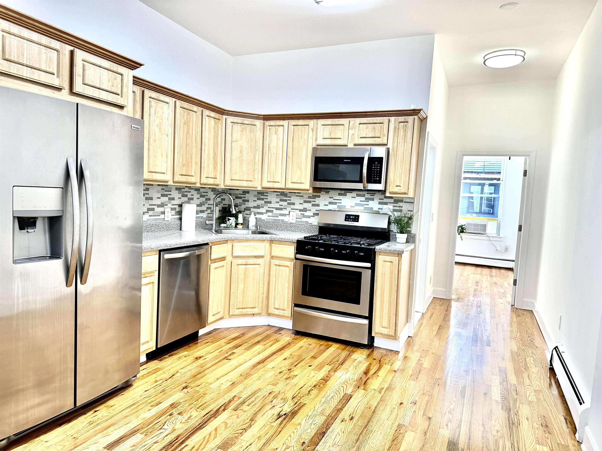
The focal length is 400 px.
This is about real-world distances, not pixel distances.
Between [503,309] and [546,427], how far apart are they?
9.67ft

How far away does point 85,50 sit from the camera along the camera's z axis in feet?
7.39

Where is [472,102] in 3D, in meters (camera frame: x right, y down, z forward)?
(2.36, -1.69, 5.48)

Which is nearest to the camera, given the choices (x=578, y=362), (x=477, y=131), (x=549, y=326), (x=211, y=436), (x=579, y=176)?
(x=211, y=436)

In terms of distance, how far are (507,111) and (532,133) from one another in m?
0.43

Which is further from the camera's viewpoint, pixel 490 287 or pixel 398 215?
pixel 490 287

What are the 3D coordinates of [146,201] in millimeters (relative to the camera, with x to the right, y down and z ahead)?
(-1407, -217, 3643)

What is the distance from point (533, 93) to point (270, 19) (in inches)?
143

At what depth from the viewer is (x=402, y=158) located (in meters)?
3.69

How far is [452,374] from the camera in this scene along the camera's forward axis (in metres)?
3.10

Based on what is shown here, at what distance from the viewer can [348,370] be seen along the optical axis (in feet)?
10.2

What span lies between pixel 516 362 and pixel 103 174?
3.49 m

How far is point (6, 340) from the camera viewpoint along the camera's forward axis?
190 cm

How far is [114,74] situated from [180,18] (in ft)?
5.27

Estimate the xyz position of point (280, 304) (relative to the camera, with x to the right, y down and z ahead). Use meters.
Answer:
(-0.21, 0.78, 3.95)

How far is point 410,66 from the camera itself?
3.92 metres

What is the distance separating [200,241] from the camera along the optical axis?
11.0 feet

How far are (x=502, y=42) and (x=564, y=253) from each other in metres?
2.11

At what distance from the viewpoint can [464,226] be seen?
8586 mm

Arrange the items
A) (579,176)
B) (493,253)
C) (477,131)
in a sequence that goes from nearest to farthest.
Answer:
(579,176) < (477,131) < (493,253)

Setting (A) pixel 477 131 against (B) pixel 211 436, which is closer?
(B) pixel 211 436

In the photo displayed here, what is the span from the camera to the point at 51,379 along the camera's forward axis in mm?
2107

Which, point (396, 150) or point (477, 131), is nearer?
point (396, 150)
